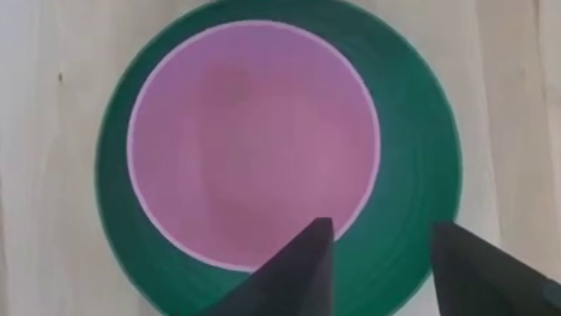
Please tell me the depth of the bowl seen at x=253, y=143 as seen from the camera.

0.345 m

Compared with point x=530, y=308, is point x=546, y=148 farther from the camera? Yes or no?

Yes

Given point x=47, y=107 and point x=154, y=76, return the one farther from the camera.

Point x=47, y=107

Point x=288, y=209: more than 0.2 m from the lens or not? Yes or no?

Yes

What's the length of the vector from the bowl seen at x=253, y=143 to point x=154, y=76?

0.090 m

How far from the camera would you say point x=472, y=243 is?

0.087 m

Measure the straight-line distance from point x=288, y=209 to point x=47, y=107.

0.197 m

